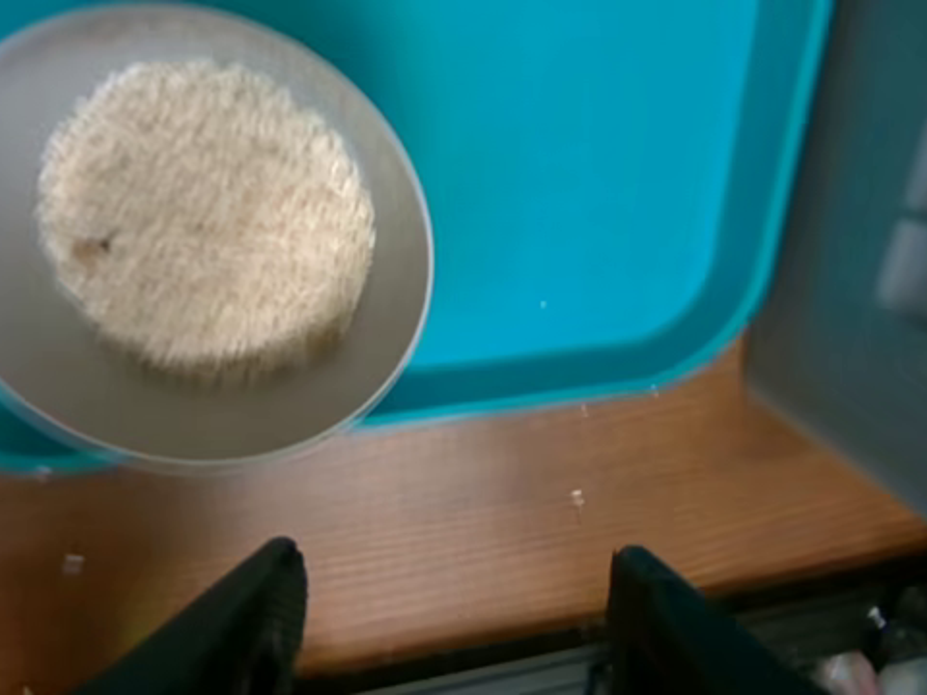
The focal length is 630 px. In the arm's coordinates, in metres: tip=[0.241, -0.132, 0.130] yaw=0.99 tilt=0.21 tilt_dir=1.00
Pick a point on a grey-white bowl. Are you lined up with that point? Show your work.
Grey-white bowl: at (22, 334)
Spot straight below the gripper: (384, 311)
Gap right in the picture ≈ -0.100 m
Gap up in the picture ≈ 0.000 m
Picture right, in the arm's axes = (cos(yaw), sin(yaw)) = (cos(0.99), sin(0.99)) = (0.549, 0.836)
Picture up, in the arm's axes = (-sin(yaw), cos(yaw)) = (-0.836, 0.549)
Move = gap right × picture right + gap up × picture up = -0.100 × (0.549, 0.836) + 0.000 × (-0.836, 0.549) = (-0.055, -0.084) m
Target = tip + move = (0.241, -0.132) + (-0.055, -0.084) = (0.186, -0.216) m
Length of the move = √((-0.055)² + (-0.084)²) = 0.100 m
Lined up (within 0.02 m)? 0.100 ≥ 0.02, so no
